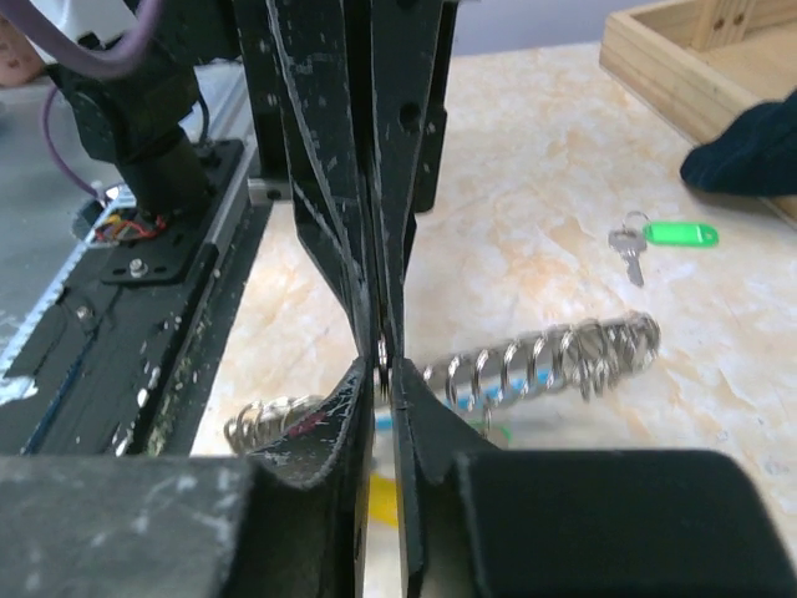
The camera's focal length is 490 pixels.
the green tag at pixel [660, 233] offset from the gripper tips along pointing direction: 17.8 centimeters
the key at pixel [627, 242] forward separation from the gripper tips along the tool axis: 17.4 centimeters
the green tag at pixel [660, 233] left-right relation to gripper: right
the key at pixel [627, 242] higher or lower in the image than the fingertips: higher
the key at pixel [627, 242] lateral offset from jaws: right: 16.7 centimeters
